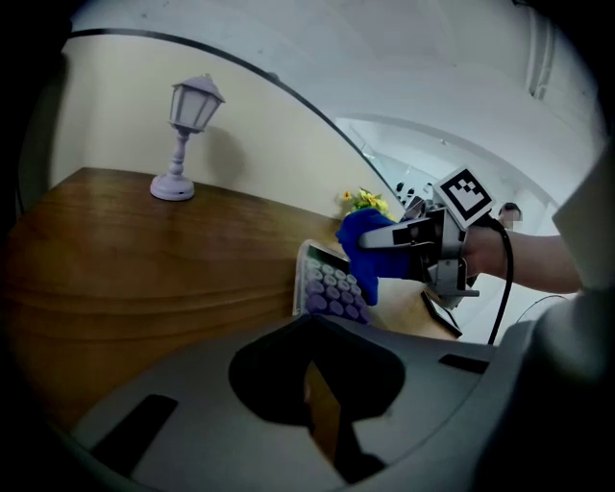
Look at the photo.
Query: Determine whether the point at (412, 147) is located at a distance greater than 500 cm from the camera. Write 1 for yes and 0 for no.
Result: 0
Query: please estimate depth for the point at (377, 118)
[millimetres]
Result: Roughly 1787 mm from the viewpoint.
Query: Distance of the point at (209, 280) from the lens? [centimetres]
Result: It's about 11.9 cm away.
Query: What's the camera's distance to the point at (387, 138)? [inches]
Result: 120.4 in from the camera.
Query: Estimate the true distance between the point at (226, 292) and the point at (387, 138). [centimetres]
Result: Around 460.9 cm.
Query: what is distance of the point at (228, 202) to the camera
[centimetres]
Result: 25.5 cm or so.
